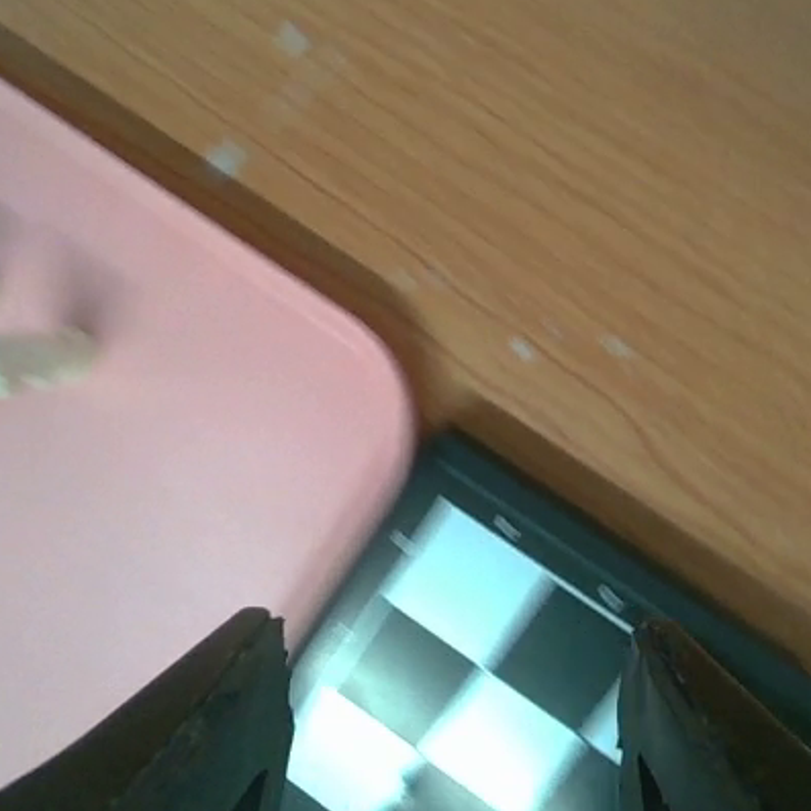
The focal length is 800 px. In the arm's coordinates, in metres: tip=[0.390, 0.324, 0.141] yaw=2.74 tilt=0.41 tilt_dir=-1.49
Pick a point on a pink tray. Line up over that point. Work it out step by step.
Pink tray: pixel (213, 476)
Where the gripper would land: (554, 458)
Offset right in the picture ≈ -0.099 m
Offset up in the picture ≈ -0.010 m
Picture right, in the arm's axes = (cos(yaw), sin(yaw)) = (cos(2.74), sin(2.74)) = (-0.920, 0.391)
Picture up, in the arm's axes = (-sin(yaw), cos(yaw)) = (-0.391, -0.920)
Move = offset right · picture right + offset up · picture up = -0.099 · (-0.920, 0.391) + (-0.010) · (-0.391, -0.920) = (0.095, -0.030) m
Goal = tip + move = (0.390, 0.324) + (0.095, -0.030) = (0.485, 0.294) m
Distance to move = √(0.095² + (-0.030)²) = 0.100 m
Lined up before moving (within 0.02 m)? 0.100 ≥ 0.02, so no
